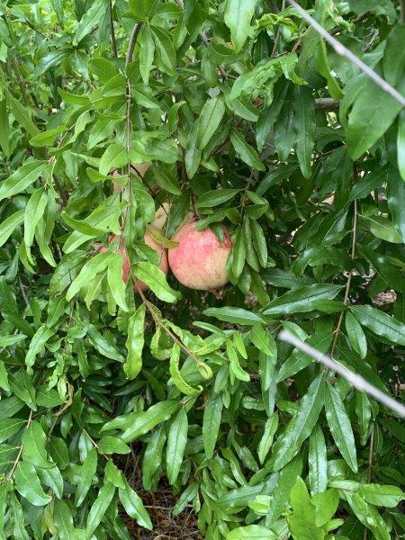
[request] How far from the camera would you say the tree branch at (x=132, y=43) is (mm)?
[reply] Estimated at 904 mm.
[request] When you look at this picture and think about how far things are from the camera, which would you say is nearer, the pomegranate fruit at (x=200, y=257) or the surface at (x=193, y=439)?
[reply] The pomegranate fruit at (x=200, y=257).
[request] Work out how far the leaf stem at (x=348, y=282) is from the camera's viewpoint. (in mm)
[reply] It's about 932 mm away.
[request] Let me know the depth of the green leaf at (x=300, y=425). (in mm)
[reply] It's roughly 898 mm from the lens.
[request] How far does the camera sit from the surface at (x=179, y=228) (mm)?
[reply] About 1034 mm.
